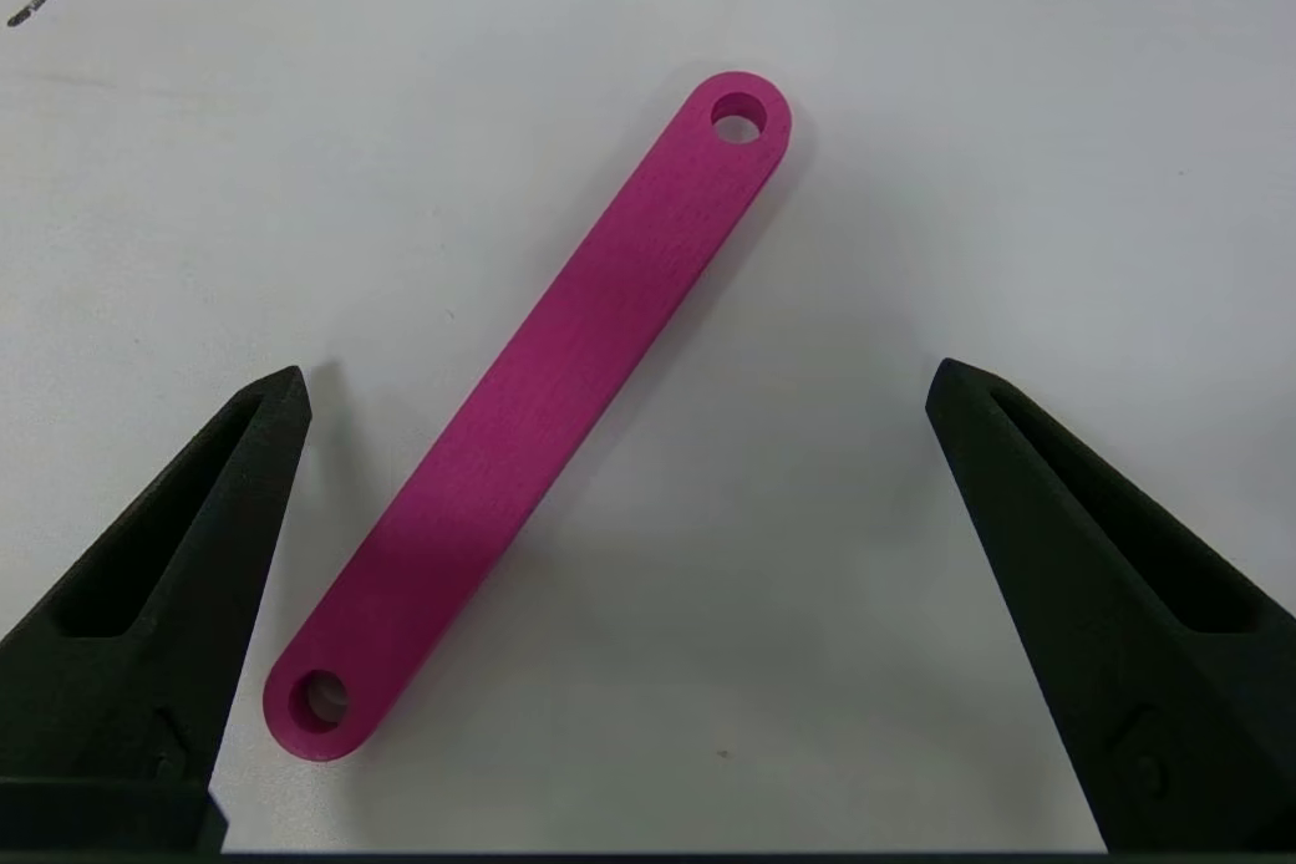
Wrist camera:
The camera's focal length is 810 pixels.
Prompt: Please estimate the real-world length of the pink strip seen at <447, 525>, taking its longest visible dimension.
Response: 12.8 cm

